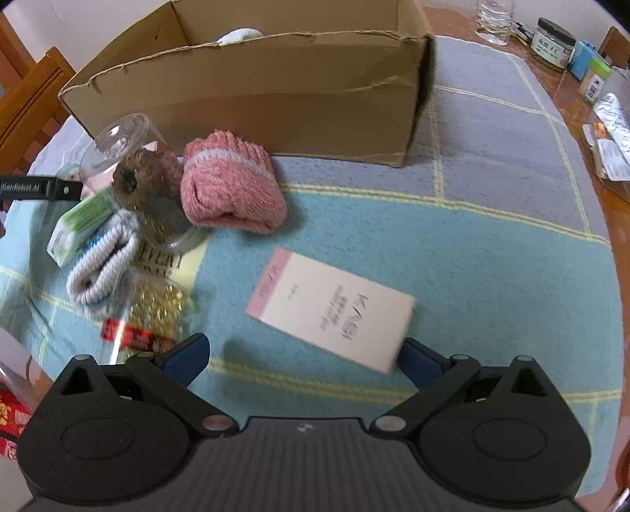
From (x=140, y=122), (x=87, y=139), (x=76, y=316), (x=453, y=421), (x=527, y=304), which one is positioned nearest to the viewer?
(x=453, y=421)

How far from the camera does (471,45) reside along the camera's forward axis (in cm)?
26.7

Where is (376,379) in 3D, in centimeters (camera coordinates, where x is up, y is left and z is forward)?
(-5.8, -3.9, 14.7)

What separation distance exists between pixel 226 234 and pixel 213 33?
0.31 m

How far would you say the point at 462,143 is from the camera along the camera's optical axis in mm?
199

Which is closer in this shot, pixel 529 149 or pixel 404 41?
pixel 404 41

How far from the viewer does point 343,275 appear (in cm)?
14.5

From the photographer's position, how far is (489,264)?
16.1 centimetres

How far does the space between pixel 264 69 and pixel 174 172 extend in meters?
0.08

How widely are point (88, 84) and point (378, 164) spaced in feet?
0.76

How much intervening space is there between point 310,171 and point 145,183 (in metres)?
0.11

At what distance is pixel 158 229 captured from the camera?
0.557ft

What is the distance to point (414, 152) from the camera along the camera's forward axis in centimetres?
20.0

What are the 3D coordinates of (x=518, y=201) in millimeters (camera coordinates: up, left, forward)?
(52, -161, 174)

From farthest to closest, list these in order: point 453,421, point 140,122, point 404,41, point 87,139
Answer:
1. point 87,139
2. point 140,122
3. point 404,41
4. point 453,421

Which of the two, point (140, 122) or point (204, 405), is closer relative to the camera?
point (204, 405)

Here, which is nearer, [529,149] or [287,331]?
[287,331]

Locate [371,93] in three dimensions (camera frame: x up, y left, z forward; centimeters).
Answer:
(9.8, -3.7, 13.8)

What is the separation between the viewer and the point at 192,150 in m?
0.16

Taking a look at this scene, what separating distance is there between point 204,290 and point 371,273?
0.10 m

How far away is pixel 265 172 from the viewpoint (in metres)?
0.17

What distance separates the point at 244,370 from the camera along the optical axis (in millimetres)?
158

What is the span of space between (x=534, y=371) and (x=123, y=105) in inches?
11.12
